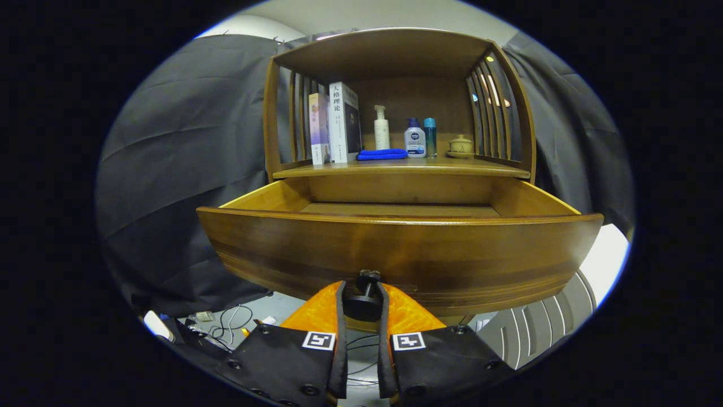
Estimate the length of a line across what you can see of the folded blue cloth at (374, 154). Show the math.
True span ~ 13.6 cm
Opposite edges: (357, 155), (407, 153)
Span in the image = sqrt((407 - 357)**2 + (155 - 153)**2) = 50 px
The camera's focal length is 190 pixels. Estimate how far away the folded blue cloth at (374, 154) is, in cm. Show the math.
Depth = focal length * true span / span in the image = 190 * 13.6 / 50 = 51.7 cm
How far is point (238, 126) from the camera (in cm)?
69.2
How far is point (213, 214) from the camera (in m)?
0.177
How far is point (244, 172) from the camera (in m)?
0.772
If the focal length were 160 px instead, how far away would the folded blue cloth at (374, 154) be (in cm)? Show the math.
Depth = focal length * true span / span in the image = 160 * 13.6 / 50 = 43.5 cm
